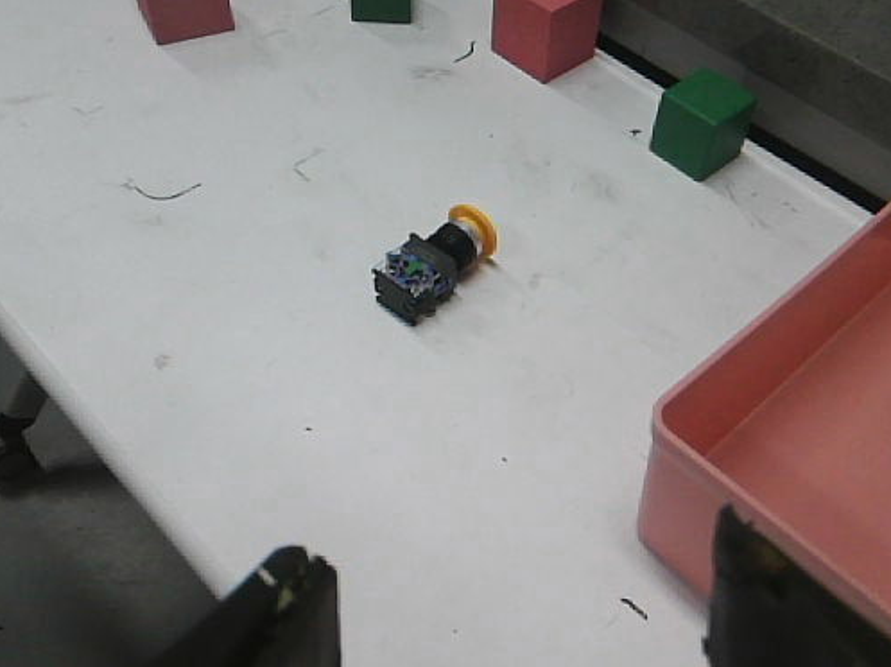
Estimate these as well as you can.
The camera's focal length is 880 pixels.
the salmon-pink plastic bin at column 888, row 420 horizontal offset from tool tip ... right 8.4 inches
the salmon-pink plastic bin approach-axis distance ahead of gripper ... 14.3 inches
